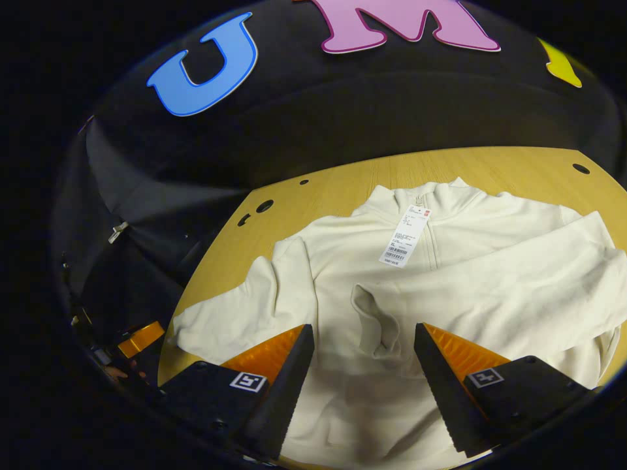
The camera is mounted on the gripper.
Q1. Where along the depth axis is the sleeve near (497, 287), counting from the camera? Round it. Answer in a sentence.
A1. From the lens, the sleeve near (497, 287) is about 15 cm away.

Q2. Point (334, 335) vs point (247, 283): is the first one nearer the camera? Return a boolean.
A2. True

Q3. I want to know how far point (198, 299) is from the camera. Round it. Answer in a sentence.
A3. Measured from the camera, point (198, 299) is 39 cm away.

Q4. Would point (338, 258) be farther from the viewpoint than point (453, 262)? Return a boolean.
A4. True

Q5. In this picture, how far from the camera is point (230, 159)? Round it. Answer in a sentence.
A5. Point (230, 159) appears at a camera distance of 54 cm.

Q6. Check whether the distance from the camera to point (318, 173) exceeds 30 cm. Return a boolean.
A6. True

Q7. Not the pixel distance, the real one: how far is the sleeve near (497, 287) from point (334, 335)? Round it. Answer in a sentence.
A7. The sleeve near (497, 287) and point (334, 335) are 20 cm apart.

